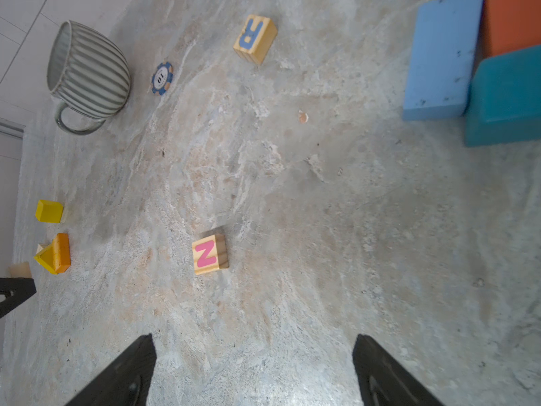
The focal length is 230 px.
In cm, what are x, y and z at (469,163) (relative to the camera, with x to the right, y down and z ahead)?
(11.1, -2.0, 14.0)

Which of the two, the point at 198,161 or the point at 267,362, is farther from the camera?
the point at 198,161

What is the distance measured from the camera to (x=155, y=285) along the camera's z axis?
24.7 cm

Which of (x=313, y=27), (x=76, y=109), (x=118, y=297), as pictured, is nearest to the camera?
(x=313, y=27)

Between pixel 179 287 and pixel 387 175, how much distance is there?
0.693 ft

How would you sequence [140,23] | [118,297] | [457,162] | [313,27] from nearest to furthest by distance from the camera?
[457,162], [313,27], [118,297], [140,23]

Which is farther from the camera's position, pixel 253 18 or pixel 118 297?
pixel 118 297

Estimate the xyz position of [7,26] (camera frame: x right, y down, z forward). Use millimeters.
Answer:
(-474, -299, 395)

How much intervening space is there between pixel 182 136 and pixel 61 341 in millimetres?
383

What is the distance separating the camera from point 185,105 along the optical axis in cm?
26.8

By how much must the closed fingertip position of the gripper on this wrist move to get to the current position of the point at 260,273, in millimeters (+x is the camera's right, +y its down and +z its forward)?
(-1, 0, 98)

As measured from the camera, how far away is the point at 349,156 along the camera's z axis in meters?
0.170

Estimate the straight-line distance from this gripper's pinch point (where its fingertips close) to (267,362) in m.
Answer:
0.102

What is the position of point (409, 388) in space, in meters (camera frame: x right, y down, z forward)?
(0.038, 0.048, 0.063)

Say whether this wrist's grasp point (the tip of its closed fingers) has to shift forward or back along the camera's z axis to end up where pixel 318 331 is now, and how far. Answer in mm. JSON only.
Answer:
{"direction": "forward", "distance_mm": 69}

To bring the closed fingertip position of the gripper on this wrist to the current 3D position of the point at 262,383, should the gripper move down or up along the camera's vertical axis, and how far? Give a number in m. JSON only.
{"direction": "down", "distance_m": 0.077}

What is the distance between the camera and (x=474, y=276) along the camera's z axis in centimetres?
12.9

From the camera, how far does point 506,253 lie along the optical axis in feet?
0.413

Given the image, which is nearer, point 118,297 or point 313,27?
point 313,27

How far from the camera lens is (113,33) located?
0.389 meters

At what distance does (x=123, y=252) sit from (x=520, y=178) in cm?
36.8

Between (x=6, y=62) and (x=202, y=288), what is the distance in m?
0.643

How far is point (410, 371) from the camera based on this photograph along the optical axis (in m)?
0.133

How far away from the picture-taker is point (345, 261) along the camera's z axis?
16.0 centimetres

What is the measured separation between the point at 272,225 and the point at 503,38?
164 millimetres

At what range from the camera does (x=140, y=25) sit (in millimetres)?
344

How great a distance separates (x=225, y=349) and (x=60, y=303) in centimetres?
36.7
